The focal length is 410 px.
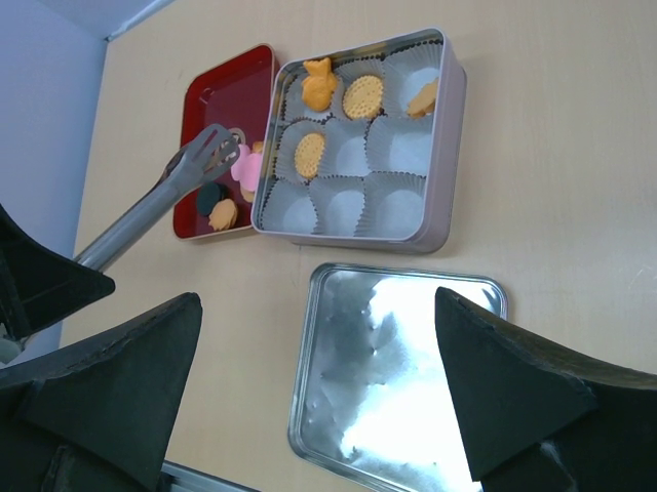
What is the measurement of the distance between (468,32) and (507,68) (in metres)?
0.058

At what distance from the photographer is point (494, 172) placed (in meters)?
0.338

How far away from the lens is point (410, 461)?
33.1cm

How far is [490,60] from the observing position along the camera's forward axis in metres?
0.357

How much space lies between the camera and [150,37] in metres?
0.708

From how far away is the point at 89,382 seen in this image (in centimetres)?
8.1

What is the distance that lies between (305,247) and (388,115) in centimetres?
15.7

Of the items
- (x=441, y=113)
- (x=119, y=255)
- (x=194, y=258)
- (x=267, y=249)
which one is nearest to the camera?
(x=441, y=113)

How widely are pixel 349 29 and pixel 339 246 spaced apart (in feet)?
0.833

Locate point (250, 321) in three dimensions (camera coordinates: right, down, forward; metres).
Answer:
(-0.089, 0.081, 0.454)

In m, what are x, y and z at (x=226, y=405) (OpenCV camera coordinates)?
(-0.117, 0.175, 0.452)

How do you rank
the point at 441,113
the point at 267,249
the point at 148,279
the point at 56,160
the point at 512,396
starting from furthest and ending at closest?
the point at 56,160 > the point at 148,279 > the point at 267,249 > the point at 441,113 > the point at 512,396

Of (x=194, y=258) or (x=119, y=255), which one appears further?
(x=194, y=258)

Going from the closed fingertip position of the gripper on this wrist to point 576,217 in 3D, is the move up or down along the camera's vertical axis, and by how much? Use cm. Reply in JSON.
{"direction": "up", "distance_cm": 4.2}

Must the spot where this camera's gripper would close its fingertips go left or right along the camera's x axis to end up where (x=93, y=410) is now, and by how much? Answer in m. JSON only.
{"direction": "left", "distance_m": 0.043}

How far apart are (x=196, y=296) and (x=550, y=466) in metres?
0.118

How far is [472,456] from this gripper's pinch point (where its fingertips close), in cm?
7.0

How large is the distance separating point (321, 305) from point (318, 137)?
0.563 feet

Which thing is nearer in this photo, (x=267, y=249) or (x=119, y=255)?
(x=119, y=255)

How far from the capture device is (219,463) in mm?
443

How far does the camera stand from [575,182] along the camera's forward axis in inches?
11.92

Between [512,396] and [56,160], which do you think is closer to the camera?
[512,396]

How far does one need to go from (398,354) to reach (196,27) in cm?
58.7

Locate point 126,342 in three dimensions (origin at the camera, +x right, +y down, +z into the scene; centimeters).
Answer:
(-4.9, 2.2, 9.6)

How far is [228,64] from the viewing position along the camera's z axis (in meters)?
0.541

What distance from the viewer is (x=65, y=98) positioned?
30.20 inches

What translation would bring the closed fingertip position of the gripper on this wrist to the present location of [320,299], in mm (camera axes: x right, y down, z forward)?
(-5, 32, 259)
